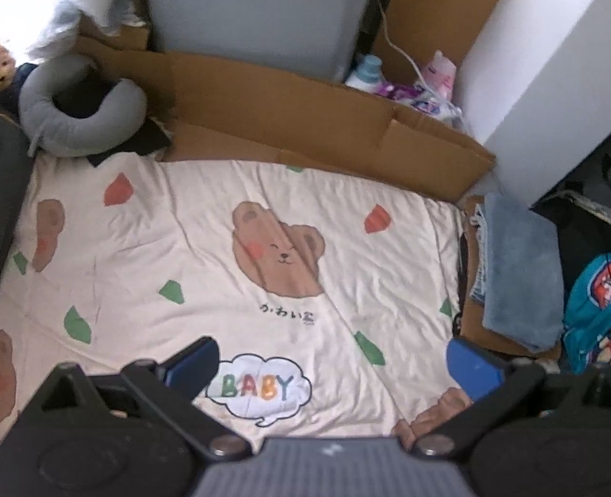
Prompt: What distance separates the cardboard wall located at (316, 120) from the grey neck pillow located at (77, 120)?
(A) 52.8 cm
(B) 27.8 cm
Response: (A) 52.8 cm

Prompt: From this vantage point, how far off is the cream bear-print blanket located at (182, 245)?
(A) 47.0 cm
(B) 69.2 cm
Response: (B) 69.2 cm

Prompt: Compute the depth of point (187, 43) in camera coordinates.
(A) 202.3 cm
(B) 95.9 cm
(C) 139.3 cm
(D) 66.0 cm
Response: (D) 66.0 cm

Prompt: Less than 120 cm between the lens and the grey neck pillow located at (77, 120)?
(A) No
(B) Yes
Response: (B) Yes

